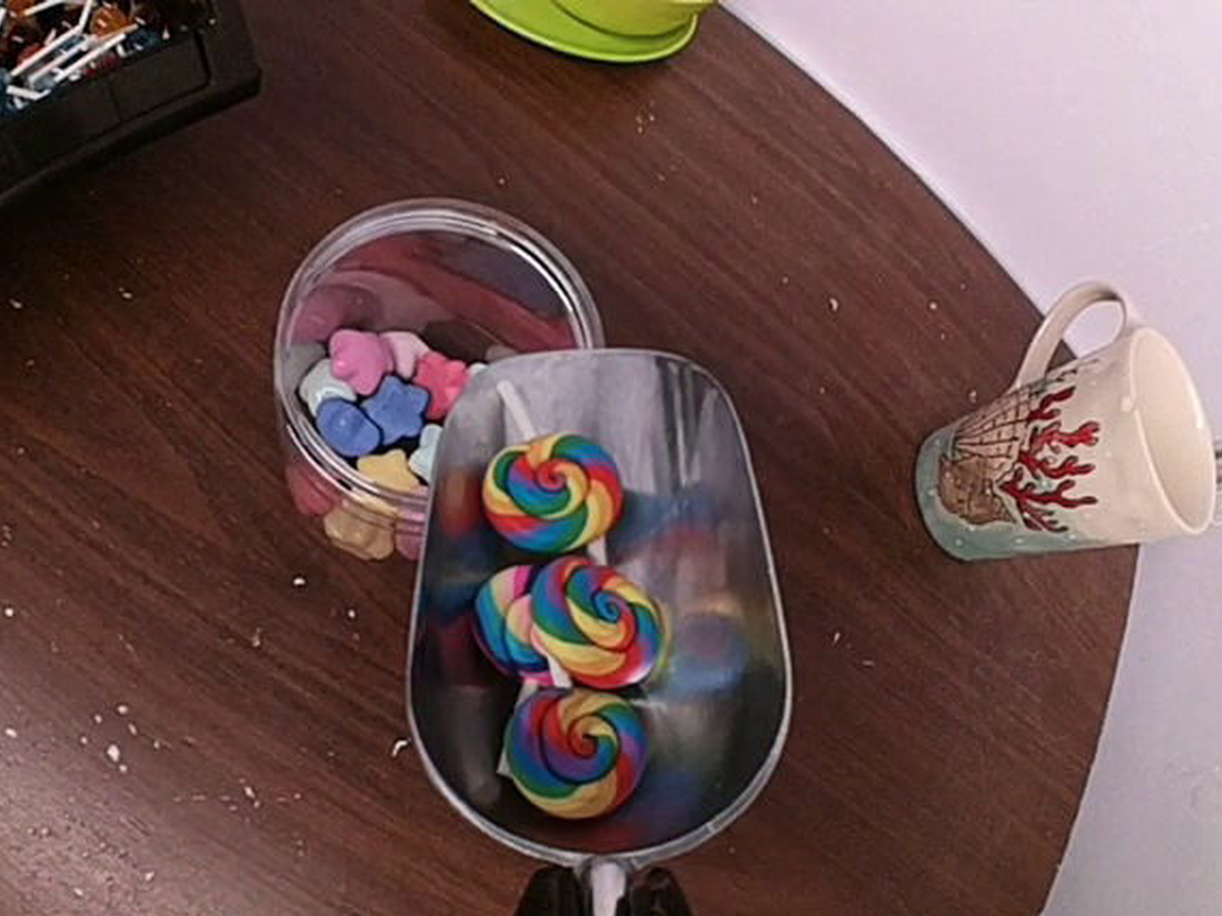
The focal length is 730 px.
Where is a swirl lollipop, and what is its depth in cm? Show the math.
Pixel: (574, 739)
Opposite edges: (506, 754), (645, 754)
Size in the image = 645 − 506 = 139 px
Real size ≈ 2.2 cm
Depth = focal length × real size / size in the image = 730 × 2.2 / 139 = 11.6 cm
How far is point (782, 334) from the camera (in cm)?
34.1
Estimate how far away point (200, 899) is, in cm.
19.9
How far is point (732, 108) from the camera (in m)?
0.369
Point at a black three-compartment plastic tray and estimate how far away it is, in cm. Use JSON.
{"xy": [161, 90], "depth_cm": 15.7}
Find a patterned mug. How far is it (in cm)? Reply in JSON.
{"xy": [1092, 454], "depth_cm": 24.9}
